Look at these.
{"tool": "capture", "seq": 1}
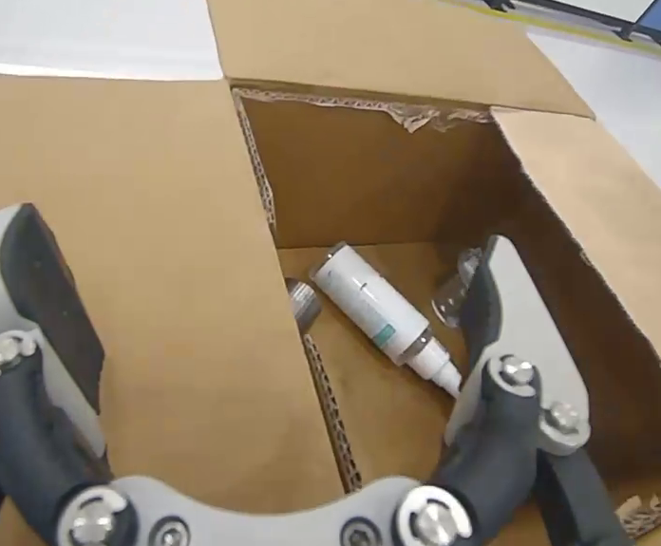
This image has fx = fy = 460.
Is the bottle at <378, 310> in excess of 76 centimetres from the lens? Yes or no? No.
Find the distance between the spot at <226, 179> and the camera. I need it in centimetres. 19.3 centimetres.
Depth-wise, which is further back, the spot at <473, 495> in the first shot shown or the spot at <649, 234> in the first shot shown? The spot at <649, 234> in the first shot shown.
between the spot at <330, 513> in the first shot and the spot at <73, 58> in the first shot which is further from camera The spot at <73, 58> in the first shot.
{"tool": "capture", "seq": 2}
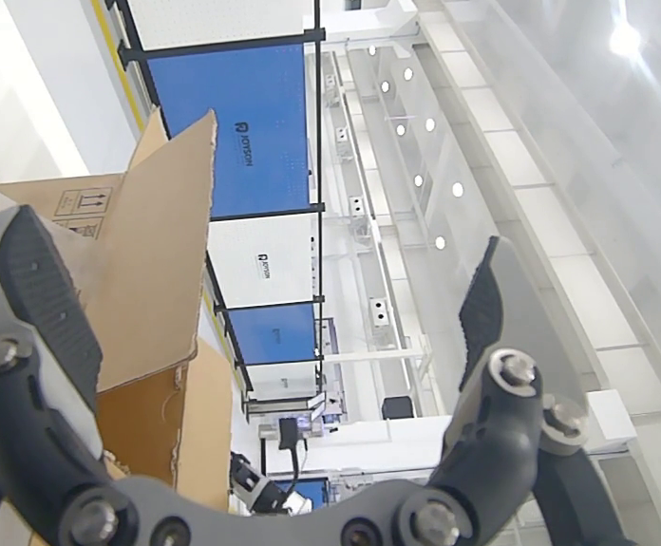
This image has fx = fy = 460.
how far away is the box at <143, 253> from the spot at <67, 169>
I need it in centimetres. 38.2 centimetres.
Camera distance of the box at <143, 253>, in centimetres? 31.6 centimetres.
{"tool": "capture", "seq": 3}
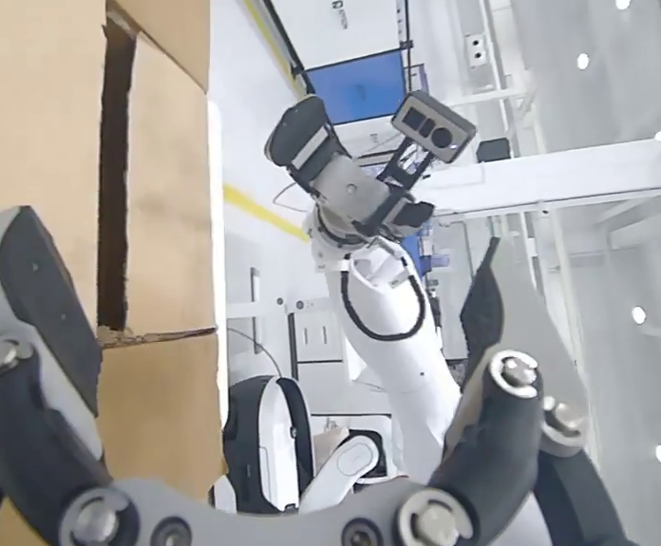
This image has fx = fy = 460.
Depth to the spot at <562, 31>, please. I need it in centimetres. 551.4 centimetres.
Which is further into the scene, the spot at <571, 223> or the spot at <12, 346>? The spot at <571, 223>.
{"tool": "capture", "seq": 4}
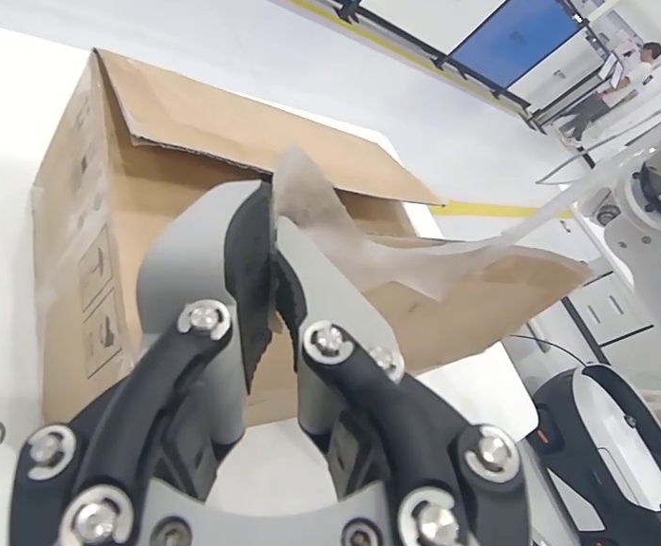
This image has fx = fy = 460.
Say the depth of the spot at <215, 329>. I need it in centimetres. 8.8 centimetres.
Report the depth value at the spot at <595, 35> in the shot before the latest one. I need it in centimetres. 516.8 centimetres.
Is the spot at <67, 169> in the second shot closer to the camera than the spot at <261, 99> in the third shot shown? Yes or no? Yes.
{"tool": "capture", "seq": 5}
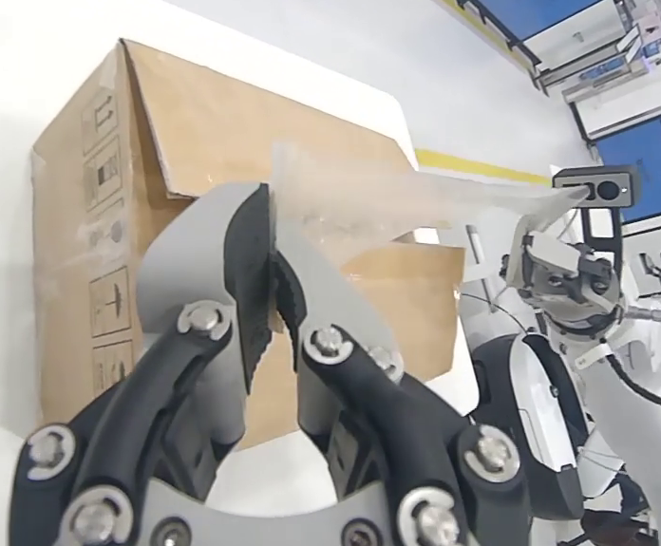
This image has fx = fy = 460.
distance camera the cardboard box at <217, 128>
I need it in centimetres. 26.1 centimetres.
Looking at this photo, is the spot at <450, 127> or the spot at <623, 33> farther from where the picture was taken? The spot at <623, 33>.
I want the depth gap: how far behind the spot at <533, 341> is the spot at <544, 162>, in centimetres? 233.7 centimetres.
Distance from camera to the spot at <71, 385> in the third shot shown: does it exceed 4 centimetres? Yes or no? Yes.
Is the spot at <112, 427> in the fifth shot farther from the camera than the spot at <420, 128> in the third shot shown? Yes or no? No.
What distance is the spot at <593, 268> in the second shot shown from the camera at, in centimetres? 491.9 centimetres.
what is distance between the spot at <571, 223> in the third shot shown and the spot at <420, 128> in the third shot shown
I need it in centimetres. 694.0 centimetres.
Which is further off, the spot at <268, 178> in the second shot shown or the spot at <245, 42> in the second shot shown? The spot at <268, 178> in the second shot shown.
